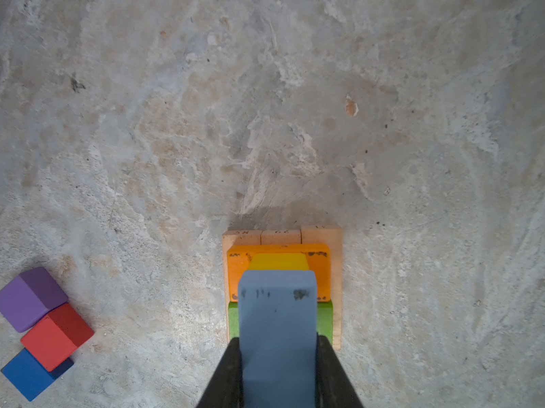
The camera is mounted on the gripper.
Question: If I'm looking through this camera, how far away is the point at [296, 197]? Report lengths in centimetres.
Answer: 15.1 cm

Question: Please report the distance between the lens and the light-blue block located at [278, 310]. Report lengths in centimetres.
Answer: 8.1 cm

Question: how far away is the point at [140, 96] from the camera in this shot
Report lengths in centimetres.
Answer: 15.4 cm

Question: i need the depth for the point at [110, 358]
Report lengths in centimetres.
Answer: 17.2 cm

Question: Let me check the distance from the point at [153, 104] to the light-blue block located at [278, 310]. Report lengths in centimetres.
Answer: 14.3 cm

